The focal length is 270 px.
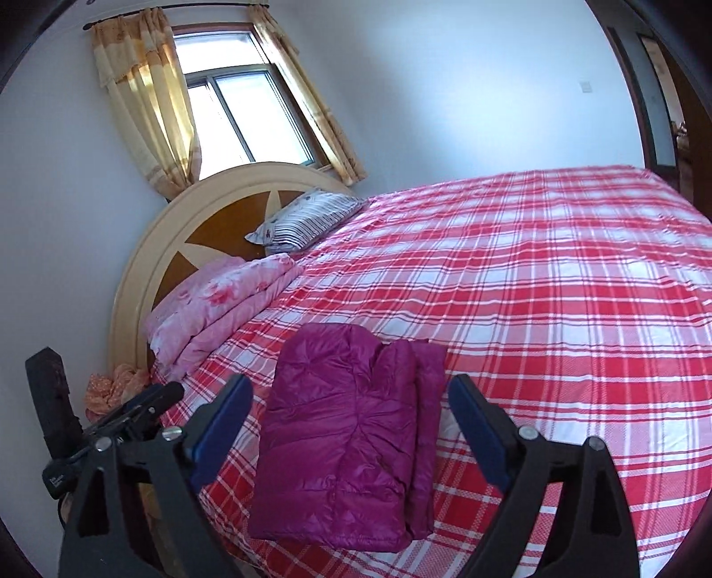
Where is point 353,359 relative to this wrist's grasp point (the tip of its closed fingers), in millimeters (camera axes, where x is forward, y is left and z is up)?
(210, -7, -32)

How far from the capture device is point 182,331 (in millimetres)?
669

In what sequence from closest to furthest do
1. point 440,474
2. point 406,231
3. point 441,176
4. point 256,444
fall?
1. point 440,474
2. point 256,444
3. point 406,231
4. point 441,176

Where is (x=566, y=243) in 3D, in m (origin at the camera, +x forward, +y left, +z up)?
(0.461, -0.496, 0.139)

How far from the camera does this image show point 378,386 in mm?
308

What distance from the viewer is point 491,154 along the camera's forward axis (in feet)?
5.226

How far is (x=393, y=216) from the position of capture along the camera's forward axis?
43.99 inches

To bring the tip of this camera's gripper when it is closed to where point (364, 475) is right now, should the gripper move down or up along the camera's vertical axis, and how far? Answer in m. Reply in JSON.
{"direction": "down", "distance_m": 0.121}

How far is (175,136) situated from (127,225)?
0.509 m

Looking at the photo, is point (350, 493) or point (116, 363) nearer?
point (350, 493)

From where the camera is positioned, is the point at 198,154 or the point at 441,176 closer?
the point at 198,154

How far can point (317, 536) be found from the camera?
0.186 metres

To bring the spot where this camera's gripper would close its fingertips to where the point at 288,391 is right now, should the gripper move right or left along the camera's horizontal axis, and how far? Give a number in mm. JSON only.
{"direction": "left", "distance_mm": 83}

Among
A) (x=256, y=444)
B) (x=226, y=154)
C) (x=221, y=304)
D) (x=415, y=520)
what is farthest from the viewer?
(x=226, y=154)

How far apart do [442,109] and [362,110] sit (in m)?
0.718

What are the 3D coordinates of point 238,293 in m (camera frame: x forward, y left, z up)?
(0.793, 0.335, 0.035)

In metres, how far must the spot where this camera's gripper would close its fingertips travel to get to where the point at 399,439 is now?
0.162

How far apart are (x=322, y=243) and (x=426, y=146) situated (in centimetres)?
141.3

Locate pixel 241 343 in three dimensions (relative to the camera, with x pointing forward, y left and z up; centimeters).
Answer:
(68.6, 28.3, -10.4)

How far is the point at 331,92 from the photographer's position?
1.835 meters

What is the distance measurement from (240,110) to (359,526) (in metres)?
2.004

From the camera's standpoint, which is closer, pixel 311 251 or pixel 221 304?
pixel 221 304

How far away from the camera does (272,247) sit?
1298mm

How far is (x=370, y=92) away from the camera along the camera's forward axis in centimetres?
178.0

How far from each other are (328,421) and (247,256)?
3.920 feet

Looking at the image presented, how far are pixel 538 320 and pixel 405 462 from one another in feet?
1.004

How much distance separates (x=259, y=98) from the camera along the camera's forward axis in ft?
4.737
